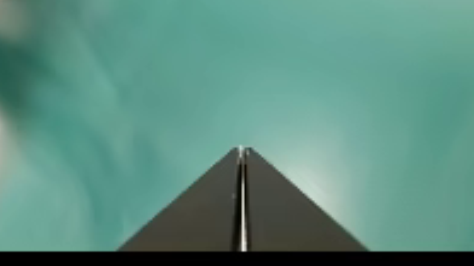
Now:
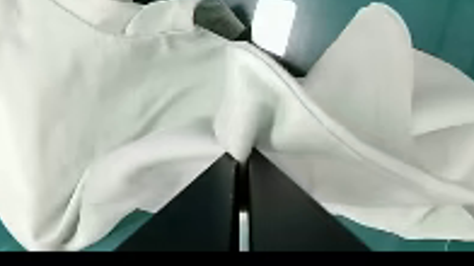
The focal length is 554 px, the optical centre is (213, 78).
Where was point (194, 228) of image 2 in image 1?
on the gripper
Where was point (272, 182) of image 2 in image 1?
on the gripper
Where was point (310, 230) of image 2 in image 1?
on the gripper
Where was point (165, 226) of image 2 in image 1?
on the gripper
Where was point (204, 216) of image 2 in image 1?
on the gripper
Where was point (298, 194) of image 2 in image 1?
on the gripper
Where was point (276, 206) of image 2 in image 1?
on the gripper
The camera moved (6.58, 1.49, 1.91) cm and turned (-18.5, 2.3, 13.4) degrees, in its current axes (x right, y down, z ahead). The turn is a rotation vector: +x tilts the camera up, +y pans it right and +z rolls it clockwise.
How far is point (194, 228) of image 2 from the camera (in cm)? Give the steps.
Same point in image 1: it moves with the camera, so can't triangulate
Estimated depth: about 11.3 cm
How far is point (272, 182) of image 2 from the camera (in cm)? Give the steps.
Same point in image 1: it moves with the camera, so can't triangulate
Estimated depth: about 13.7 cm
